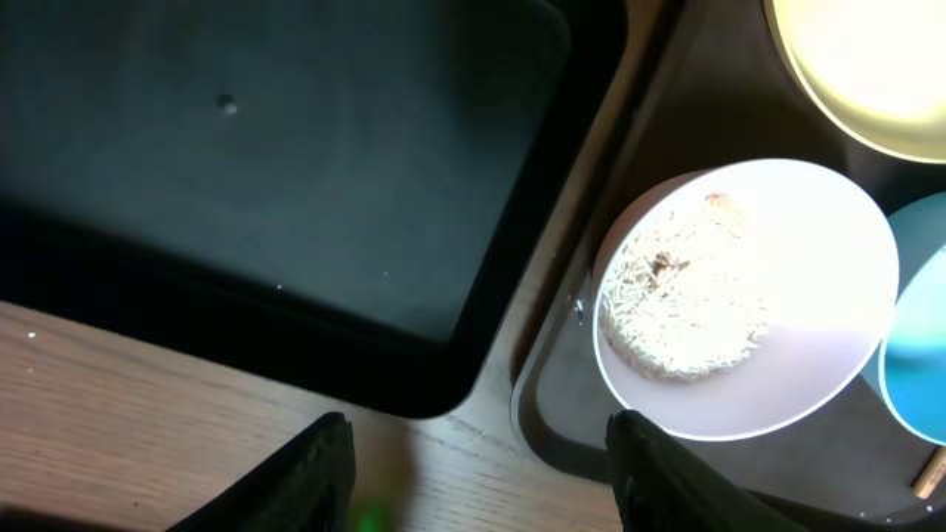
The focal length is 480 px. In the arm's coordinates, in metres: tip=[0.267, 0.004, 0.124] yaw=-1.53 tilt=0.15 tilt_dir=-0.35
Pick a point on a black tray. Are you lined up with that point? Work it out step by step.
Black tray: pixel (293, 237)
Where the gripper would land: (458, 249)
Gap right in the picture ≈ -0.075 m
Gap up in the picture ≈ 0.006 m
Picture right, in the arm's axes = (cos(yaw), sin(yaw)) = (cos(-1.53), sin(-1.53)) = (0.041, -0.999)
Picture up, in the arm's axes = (-sin(yaw), cos(yaw)) = (0.999, 0.041)
Move = gap right * picture right + gap up * picture up = -0.075 * (0.041, -0.999) + 0.006 * (0.999, 0.041) = (0.003, 0.075) m
Target = tip + move = (0.267, 0.004) + (0.003, 0.075) = (0.270, 0.079) m
Length of the move = sqrt(0.003^2 + 0.075^2) = 0.075 m
Lined up (within 0.02 m)? 0.075 >= 0.02, so no
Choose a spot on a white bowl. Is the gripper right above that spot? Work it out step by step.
White bowl: pixel (825, 238)
Where the gripper would land: (458, 249)
Gap right in the picture ≈ 0.156 m
Gap up in the picture ≈ 0.011 m
Picture right, in the arm's axes = (cos(yaw), sin(yaw)) = (cos(-1.53), sin(-1.53)) = (0.041, -0.999)
Picture up, in the arm's axes = (-sin(yaw), cos(yaw)) = (0.999, 0.041)
Move = gap right * picture right + gap up * picture up = 0.156 * (0.041, -0.999) + 0.011 * (0.999, 0.041) = (0.017, -0.155) m
Target = tip + move = (0.267, 0.004) + (0.017, -0.155) = (0.284, -0.151) m
Length of the move = sqrt(0.017^2 + (-0.155)^2) = 0.156 m
Lined up (within 0.02 m)? 0.156 >= 0.02, so no
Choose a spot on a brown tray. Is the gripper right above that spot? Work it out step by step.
Brown tray: pixel (727, 111)
Where the gripper would land: (458, 249)
Gap right in the picture ≈ 0.117 m
Gap up in the picture ≈ 0.062 m
Picture right, in the arm's axes = (cos(yaw), sin(yaw)) = (cos(-1.53), sin(-1.53)) = (0.041, -0.999)
Picture up, in the arm's axes = (-sin(yaw), cos(yaw)) = (0.999, 0.041)
Move = gap right * picture right + gap up * picture up = 0.117 * (0.041, -0.999) + 0.062 * (0.999, 0.041) = (0.067, -0.114) m
Target = tip + move = (0.267, 0.004) + (0.067, -0.114) = (0.334, -0.110) m
Length of the move = sqrt(0.067^2 + (-0.114)^2) = 0.132 m
Lined up (within 0.02 m)? 0.132 >= 0.02, so no
